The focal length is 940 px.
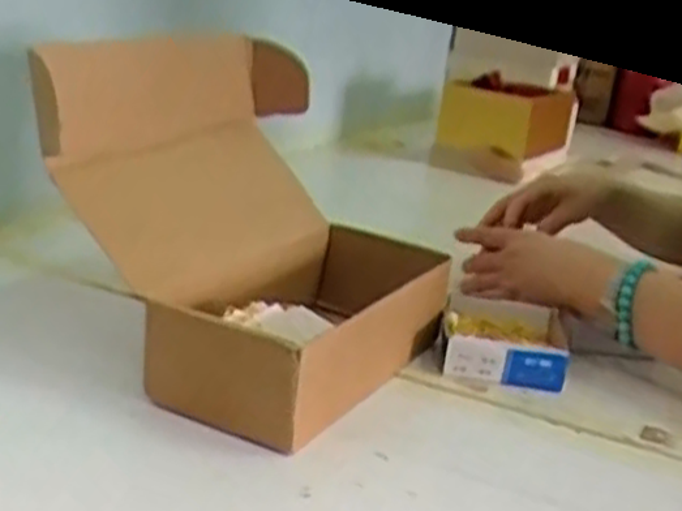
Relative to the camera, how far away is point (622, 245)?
3.343 feet

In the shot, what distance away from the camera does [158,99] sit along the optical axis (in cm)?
73.0

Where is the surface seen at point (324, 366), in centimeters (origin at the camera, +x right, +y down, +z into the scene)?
(-1.1, 7.3, 61.8)

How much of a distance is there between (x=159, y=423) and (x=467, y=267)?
0.415 meters

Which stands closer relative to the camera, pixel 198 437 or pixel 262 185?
pixel 198 437

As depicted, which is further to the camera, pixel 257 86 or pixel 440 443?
pixel 257 86

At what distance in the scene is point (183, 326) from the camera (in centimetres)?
62.0

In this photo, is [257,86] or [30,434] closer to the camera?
[30,434]

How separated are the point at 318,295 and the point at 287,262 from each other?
0.082 metres

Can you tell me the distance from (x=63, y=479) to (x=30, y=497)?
2.3 cm

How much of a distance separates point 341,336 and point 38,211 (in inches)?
16.57

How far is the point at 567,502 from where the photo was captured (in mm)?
576

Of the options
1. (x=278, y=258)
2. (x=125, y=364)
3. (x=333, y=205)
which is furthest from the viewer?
(x=333, y=205)

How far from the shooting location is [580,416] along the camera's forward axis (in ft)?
2.321

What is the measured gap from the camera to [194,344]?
0.622 meters

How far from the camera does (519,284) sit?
86.5 centimetres

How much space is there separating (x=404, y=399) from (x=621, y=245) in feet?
1.439

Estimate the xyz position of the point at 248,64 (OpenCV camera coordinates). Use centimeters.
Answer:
(-8.1, -16.7, 82.8)

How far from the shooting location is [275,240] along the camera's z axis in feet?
2.617

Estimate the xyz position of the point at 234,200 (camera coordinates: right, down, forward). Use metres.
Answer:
(-0.084, -0.044, 0.743)

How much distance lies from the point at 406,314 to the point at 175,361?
0.191 m

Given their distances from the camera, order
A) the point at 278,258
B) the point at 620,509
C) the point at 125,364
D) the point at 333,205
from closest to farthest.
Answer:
the point at 620,509, the point at 125,364, the point at 278,258, the point at 333,205

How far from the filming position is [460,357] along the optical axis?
0.734 meters
